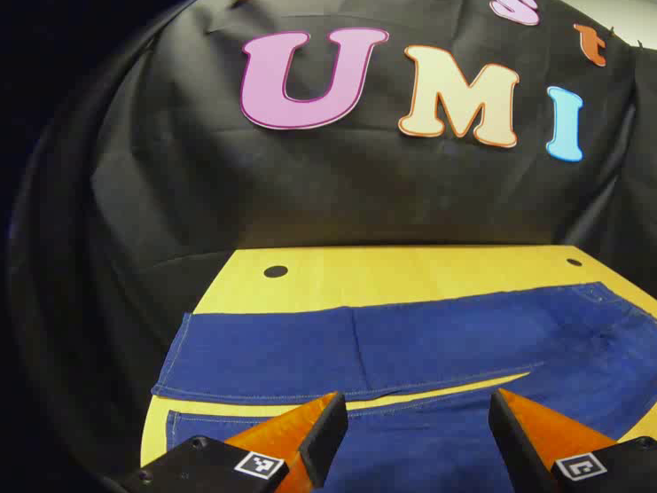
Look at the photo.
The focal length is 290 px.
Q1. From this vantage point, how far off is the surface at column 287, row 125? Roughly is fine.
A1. Around 61 cm.

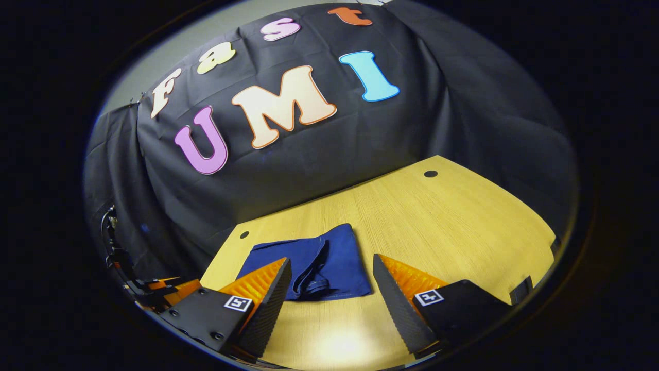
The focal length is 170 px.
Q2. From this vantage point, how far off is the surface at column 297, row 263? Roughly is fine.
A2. Around 39 cm.

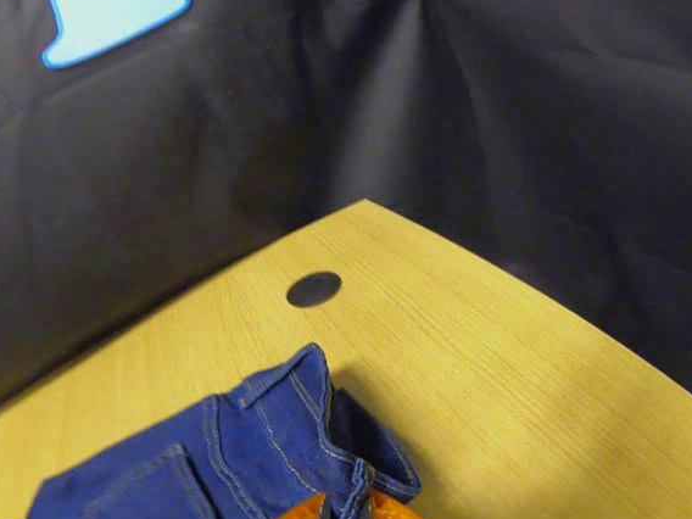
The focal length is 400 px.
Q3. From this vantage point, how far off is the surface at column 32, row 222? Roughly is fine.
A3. Around 35 cm.

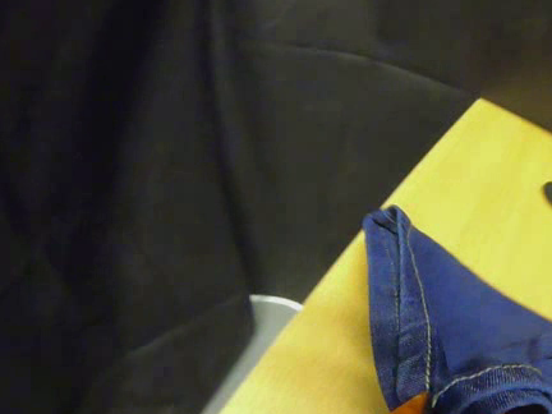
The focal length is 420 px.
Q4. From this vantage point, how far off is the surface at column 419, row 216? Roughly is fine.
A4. Around 32 cm.

